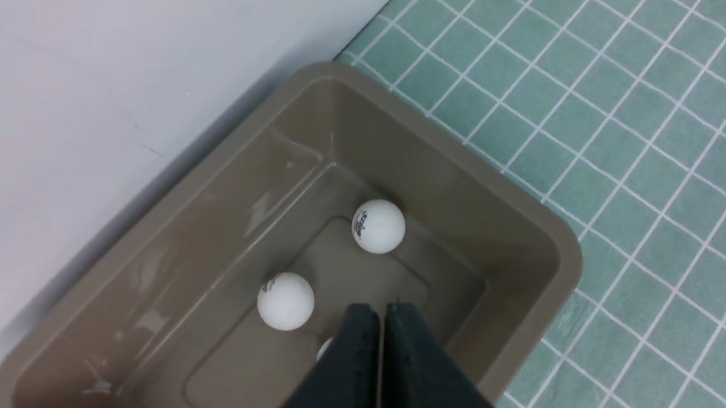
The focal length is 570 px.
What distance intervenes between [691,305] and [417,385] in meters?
0.432

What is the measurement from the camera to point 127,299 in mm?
359

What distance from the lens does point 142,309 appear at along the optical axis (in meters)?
0.378

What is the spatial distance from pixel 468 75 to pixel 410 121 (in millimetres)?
146

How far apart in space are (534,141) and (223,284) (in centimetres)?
27.8

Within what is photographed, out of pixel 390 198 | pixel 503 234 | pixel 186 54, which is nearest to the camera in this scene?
pixel 186 54

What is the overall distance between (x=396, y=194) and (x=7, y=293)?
0.263 meters

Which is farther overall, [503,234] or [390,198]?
[390,198]

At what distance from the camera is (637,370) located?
1.378 feet

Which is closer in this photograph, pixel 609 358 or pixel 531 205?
pixel 531 205

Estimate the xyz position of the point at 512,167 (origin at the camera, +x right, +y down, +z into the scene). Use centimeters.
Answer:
(12.4, -3.0, 47.4)

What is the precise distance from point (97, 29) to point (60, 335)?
175 millimetres

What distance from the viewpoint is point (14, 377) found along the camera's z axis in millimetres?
318

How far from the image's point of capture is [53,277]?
1.186 ft

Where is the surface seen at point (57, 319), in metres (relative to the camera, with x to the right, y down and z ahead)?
(-0.173, 0.065, 0.329)

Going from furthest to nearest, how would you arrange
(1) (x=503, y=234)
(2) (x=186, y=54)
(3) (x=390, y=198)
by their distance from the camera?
(3) (x=390, y=198), (1) (x=503, y=234), (2) (x=186, y=54)

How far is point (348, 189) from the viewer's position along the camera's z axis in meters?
0.461

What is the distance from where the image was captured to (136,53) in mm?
289

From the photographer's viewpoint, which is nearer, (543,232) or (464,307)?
(543,232)

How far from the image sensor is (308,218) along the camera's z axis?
45.1cm

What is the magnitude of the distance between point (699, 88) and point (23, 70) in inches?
20.11

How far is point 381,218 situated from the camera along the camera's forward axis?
415mm

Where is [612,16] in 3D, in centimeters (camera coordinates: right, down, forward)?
(22.9, -17.2, 52.7)
